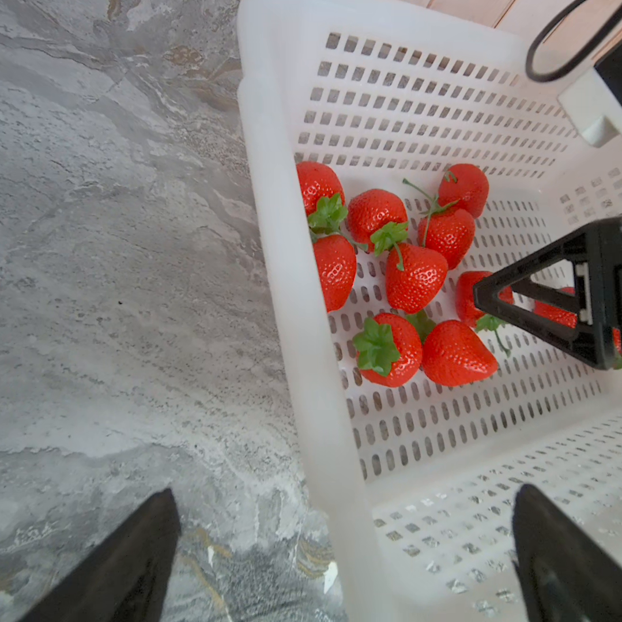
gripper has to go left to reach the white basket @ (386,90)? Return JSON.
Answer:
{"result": false}
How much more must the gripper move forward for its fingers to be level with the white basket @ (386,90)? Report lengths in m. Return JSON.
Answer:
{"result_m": 0.180}
